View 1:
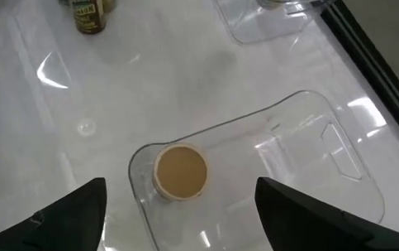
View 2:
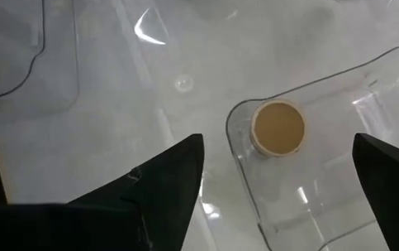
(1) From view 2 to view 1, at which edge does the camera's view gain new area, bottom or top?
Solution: top
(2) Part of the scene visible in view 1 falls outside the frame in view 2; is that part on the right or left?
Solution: right
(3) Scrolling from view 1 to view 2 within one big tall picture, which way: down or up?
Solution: down
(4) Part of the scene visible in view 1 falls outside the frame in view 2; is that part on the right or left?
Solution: right
